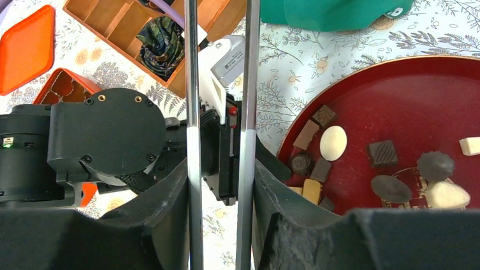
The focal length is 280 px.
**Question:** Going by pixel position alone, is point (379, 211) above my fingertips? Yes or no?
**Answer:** No.

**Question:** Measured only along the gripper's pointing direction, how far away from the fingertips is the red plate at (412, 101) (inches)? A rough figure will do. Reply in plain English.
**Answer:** It's 5 in.

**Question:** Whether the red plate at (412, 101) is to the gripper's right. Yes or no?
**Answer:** yes

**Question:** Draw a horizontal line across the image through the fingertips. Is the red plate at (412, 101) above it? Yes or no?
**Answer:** Yes.

